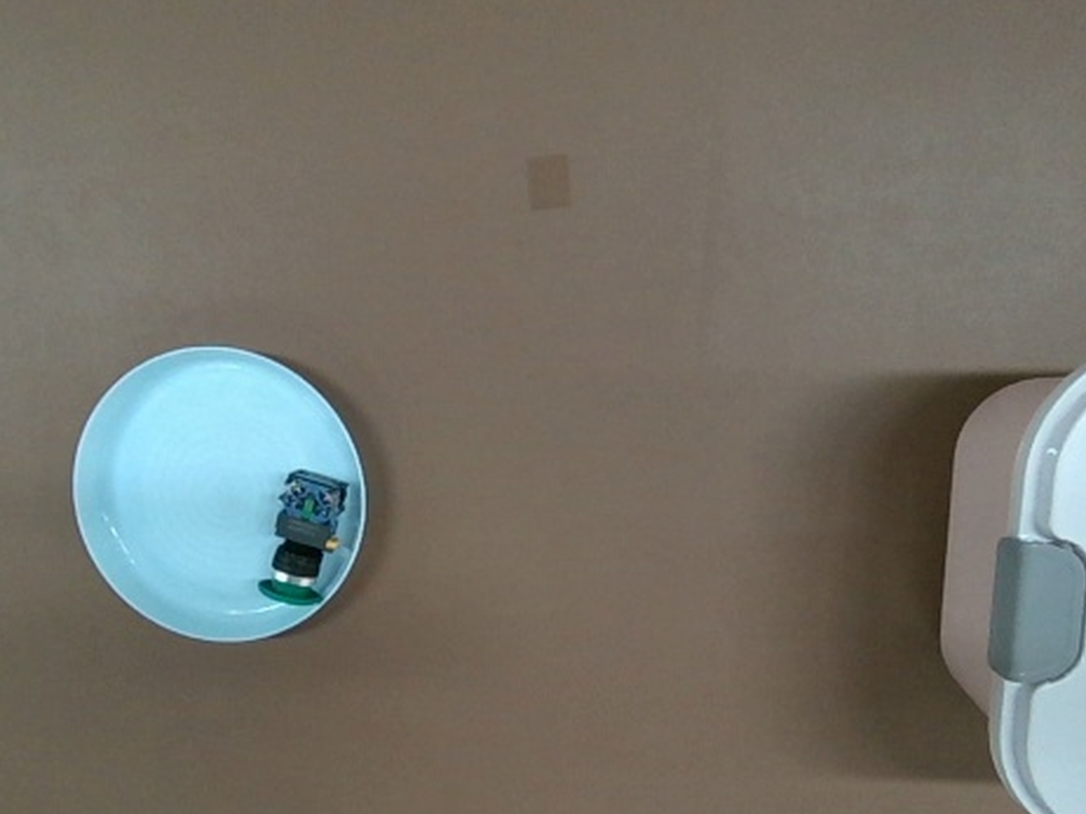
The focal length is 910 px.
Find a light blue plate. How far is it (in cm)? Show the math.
Location: (186, 456)
Edge pixels: (219, 348), (219, 639)
Size in the image = 639 - 348 = 291 px
Physical size ≈ 18.2 cm
Distance from the camera = focal length · physical size / size in the image = 910 · 18.2 / 291 = 56.9 cm
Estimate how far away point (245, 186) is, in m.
0.541
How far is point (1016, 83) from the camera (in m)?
0.500
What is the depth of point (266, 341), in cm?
55.6
